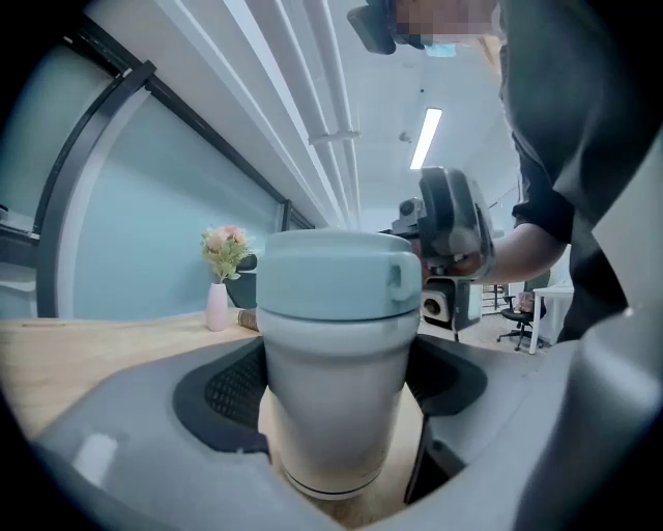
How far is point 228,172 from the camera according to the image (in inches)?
37.14

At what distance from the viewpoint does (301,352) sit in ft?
0.168

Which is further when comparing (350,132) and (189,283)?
(350,132)

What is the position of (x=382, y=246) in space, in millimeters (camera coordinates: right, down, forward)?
(17, -6, 55)

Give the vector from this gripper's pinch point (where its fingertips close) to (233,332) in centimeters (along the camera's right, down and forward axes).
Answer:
(-28.0, 13.3, 24.9)

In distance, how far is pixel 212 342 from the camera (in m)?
0.274

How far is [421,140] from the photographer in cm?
169.0

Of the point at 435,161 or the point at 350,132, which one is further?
the point at 435,161

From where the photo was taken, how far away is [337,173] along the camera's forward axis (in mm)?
1544

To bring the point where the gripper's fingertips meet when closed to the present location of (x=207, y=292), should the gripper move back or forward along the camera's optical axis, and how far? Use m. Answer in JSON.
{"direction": "forward", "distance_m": 0.718}

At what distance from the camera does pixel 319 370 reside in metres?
0.051

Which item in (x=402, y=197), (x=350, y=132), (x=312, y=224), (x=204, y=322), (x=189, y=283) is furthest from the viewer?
(x=402, y=197)

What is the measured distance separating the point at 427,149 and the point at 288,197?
2.125 meters

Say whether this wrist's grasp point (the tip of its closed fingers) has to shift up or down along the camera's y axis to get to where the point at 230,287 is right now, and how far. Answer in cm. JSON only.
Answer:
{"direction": "down", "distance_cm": 6.6}

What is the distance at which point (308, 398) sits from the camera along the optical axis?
2.13 inches

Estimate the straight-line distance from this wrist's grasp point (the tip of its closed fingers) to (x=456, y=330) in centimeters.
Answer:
10.9

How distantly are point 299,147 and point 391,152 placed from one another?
220.4 cm

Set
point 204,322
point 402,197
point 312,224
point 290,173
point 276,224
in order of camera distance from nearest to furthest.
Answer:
point 204,322 → point 290,173 → point 276,224 → point 312,224 → point 402,197

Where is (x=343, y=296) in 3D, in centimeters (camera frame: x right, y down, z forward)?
(0.3, 1.0, 4.8)

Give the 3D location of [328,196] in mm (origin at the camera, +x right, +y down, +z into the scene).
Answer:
(-80, -913, 2037)

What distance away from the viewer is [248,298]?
76.1cm

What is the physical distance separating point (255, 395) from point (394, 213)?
12.252 feet

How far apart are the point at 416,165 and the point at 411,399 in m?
3.030

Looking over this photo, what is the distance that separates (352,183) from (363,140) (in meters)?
1.364

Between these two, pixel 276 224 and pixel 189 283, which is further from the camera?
pixel 276 224

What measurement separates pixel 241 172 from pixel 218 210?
422mm

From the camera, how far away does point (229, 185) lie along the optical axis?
3.201 ft
